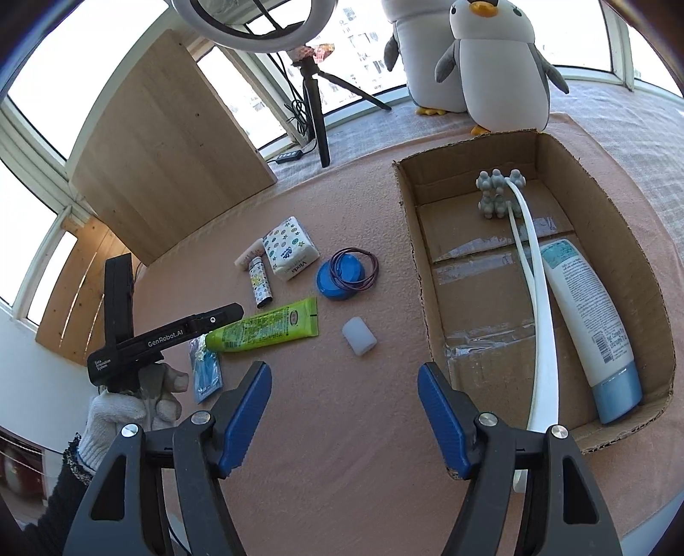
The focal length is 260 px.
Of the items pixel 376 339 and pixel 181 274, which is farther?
pixel 181 274

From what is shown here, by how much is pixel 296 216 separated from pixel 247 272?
0.354 ft

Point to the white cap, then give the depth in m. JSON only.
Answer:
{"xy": [359, 336], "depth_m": 0.225}

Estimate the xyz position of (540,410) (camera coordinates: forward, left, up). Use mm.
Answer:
(88, -90, -52)

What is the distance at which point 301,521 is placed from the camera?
17.2 cm

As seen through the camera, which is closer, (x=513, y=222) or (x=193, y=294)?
(x=513, y=222)

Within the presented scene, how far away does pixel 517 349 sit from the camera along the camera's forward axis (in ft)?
0.540

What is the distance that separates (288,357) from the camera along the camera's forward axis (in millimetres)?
262

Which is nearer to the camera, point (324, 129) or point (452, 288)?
point (452, 288)

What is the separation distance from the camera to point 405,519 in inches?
5.63

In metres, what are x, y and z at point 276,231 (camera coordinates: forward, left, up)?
(0.323, 0.085, 0.083)

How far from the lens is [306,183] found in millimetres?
403

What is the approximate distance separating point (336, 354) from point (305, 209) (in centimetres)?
22.7

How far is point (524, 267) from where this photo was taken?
6.57 inches

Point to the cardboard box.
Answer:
[432, 299]

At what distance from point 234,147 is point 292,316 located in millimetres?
352

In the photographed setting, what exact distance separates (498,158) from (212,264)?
0.457 m

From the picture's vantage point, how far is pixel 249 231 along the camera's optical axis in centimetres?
41.7

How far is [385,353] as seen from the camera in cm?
21.8
